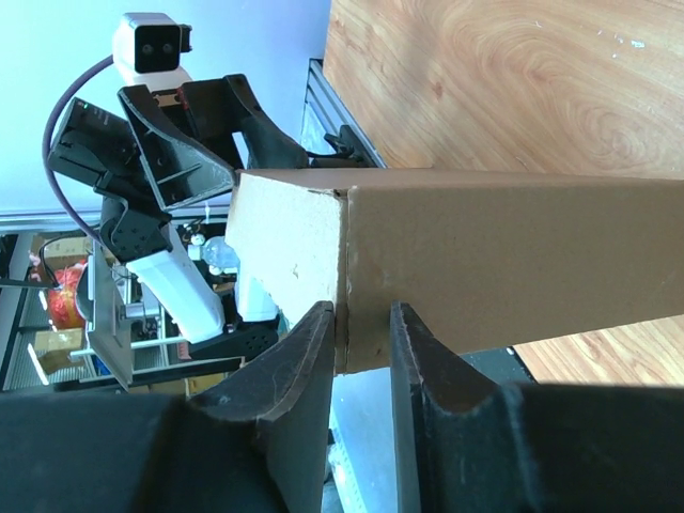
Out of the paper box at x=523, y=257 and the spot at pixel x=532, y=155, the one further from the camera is the spot at pixel x=532, y=155.
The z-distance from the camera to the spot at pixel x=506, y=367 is 35.0 cm.
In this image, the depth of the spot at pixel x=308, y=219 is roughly 16.1 cm.
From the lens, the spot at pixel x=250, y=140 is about 41.4 cm away.
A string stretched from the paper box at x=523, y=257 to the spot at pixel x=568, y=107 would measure 16.8 cm.
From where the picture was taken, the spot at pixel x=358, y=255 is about 13.4 cm away.
